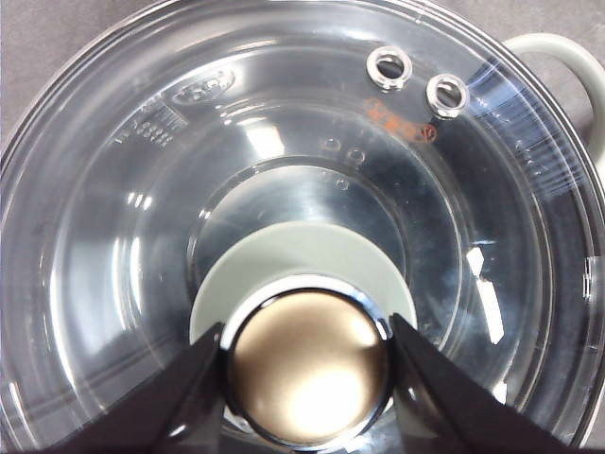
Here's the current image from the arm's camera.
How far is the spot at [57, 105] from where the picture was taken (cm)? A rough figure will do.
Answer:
15 centimeters.
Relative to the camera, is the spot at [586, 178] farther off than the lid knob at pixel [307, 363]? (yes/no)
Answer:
Yes.
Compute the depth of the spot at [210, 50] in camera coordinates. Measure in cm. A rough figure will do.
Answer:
16 centimeters.
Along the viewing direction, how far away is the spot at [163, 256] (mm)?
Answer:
243 millimeters.
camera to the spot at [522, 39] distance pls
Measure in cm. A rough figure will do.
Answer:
18 centimeters.
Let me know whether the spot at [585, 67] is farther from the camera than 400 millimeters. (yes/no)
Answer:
No.
